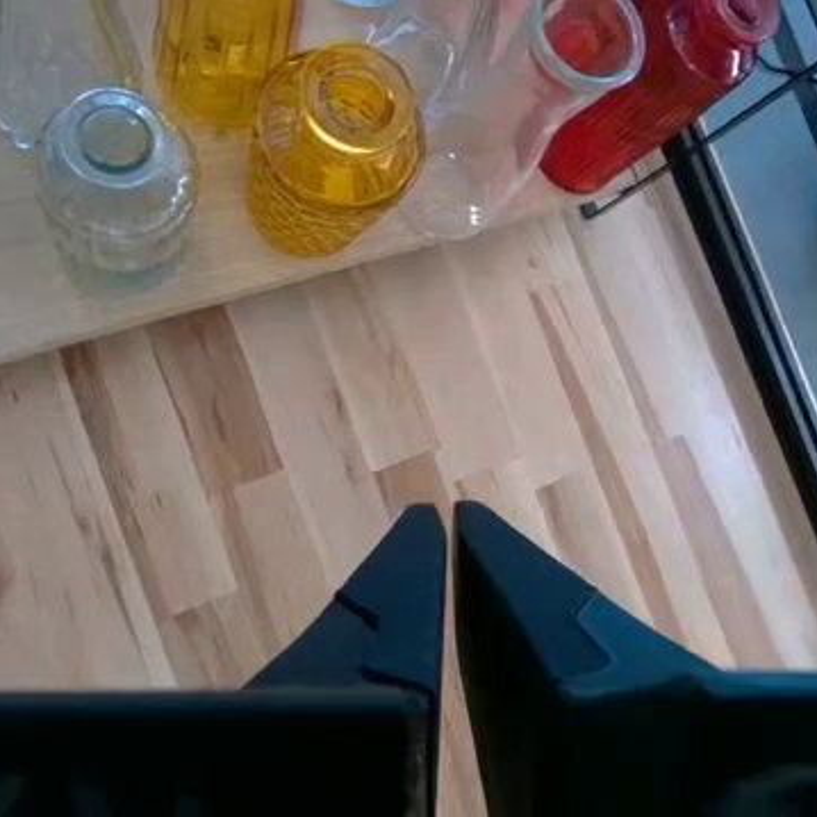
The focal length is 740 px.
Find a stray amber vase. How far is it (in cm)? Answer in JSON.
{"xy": [340, 146], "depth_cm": 27.9}
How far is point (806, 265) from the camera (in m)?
1.682
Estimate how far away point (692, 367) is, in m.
0.486
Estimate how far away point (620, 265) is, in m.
0.482
